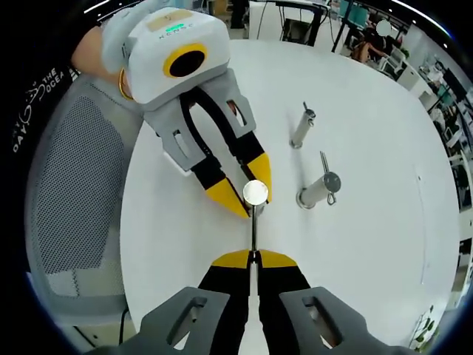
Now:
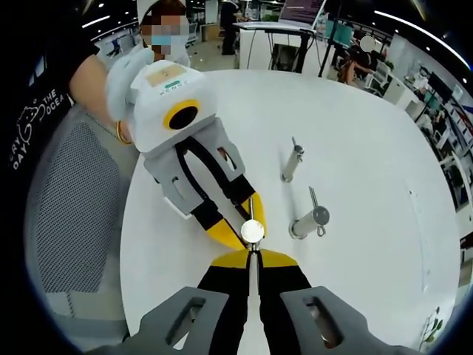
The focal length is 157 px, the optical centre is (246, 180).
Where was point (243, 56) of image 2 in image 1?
[253, 30]
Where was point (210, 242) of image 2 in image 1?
[212, 207]
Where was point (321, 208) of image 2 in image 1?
[333, 175]
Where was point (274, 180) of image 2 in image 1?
[283, 145]
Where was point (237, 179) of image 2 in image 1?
[246, 136]
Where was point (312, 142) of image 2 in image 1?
[323, 111]
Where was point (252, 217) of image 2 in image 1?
[257, 179]
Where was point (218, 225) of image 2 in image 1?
[219, 185]
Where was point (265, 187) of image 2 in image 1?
[274, 151]
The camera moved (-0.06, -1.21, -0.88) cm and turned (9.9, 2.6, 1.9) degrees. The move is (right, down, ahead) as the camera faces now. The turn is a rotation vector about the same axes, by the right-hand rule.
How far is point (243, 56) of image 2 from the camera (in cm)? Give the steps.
In image 1: (253, 30)
Lens distortion: too large to triangulate
Depth by eye ≈ 149.5 cm
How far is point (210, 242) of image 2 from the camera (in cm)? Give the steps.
In image 1: (212, 207)
Lens distortion: too large to triangulate
Depth by eye ≈ 17.4 cm
